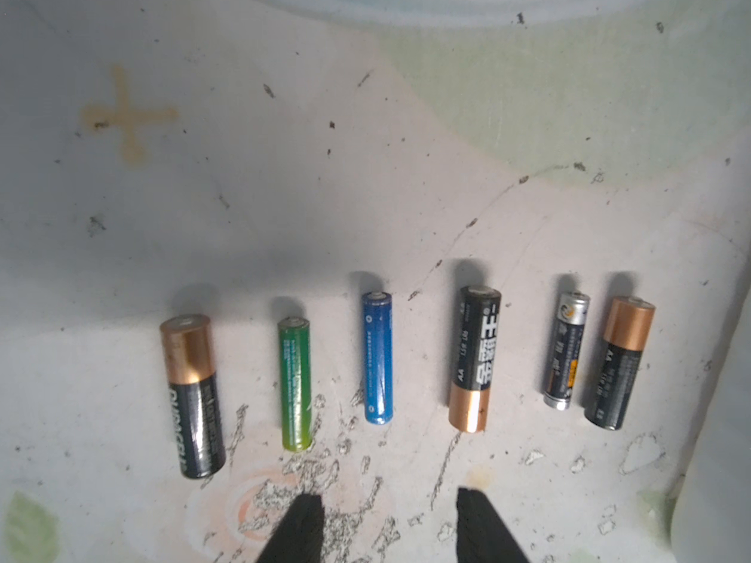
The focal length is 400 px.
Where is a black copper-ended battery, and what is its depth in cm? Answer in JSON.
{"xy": [196, 412], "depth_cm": 12.4}
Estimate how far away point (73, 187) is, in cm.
11.4
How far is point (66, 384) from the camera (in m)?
0.127
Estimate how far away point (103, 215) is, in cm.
11.7
